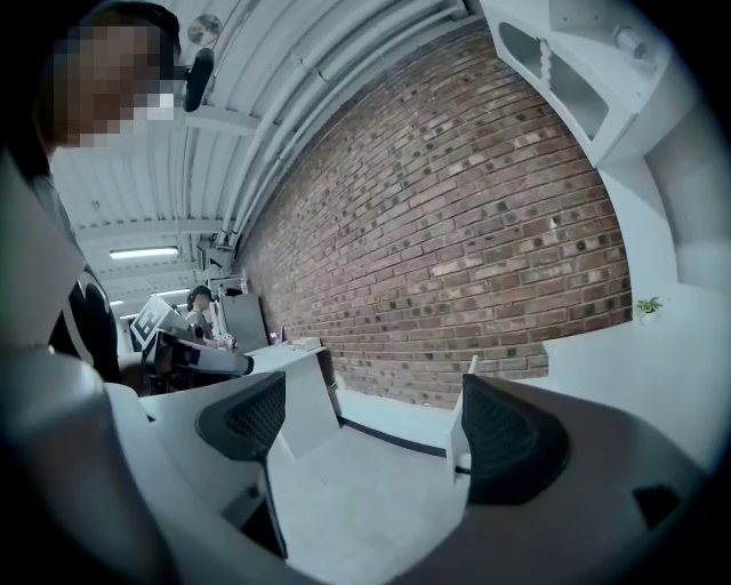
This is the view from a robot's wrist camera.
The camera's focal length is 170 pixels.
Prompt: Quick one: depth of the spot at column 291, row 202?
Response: 149.9 cm.

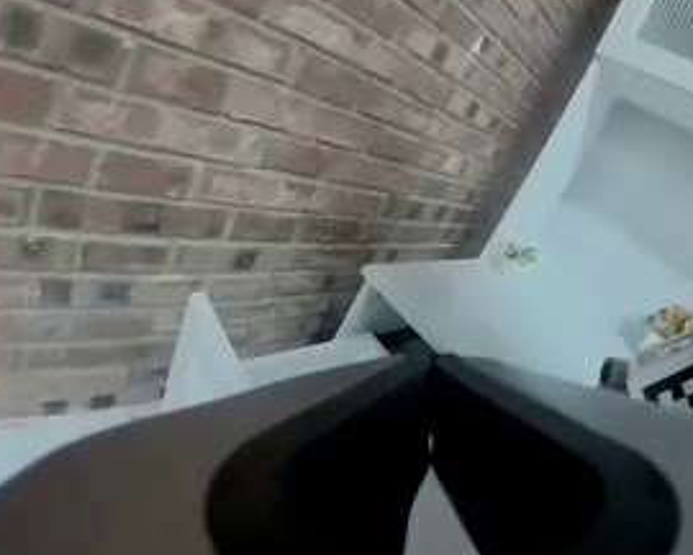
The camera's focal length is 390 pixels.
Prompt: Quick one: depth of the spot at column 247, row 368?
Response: 50.5 cm.

